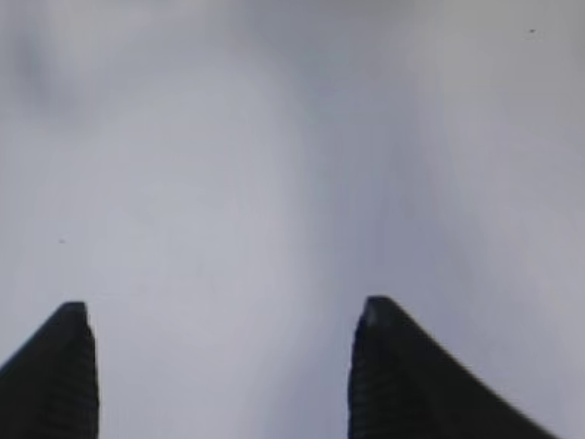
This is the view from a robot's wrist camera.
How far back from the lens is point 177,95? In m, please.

0.268 m

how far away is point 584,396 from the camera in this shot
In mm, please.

322 mm

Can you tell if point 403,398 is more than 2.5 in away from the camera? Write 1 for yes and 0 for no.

1

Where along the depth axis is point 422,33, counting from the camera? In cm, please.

27.2 cm

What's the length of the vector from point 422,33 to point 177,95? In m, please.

0.094 m

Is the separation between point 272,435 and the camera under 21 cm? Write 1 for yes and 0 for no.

0

